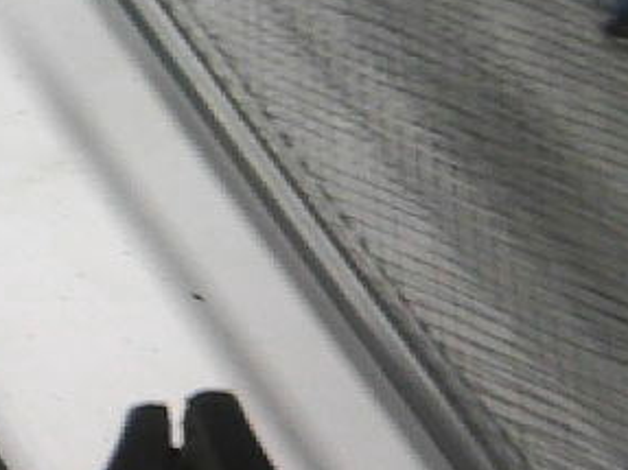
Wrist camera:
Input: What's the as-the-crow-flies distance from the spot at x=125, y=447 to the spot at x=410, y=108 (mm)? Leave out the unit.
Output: 203
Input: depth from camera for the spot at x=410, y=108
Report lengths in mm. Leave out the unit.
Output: 290
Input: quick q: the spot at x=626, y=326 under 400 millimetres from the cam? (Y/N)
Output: Y
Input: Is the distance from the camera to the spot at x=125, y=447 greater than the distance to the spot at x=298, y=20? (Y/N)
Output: N
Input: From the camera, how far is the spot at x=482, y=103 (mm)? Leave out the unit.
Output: 295
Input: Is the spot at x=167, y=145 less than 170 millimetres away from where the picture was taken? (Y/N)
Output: N
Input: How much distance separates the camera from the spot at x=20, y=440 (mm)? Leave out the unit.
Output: 266
